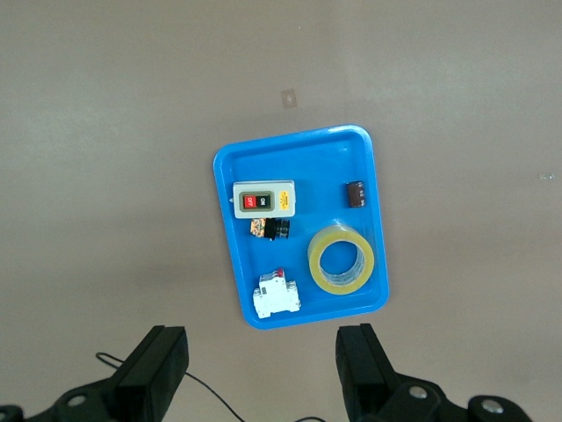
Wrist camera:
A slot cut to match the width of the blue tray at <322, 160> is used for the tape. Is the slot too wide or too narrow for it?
Too wide.
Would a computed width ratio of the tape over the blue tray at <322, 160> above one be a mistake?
Yes.
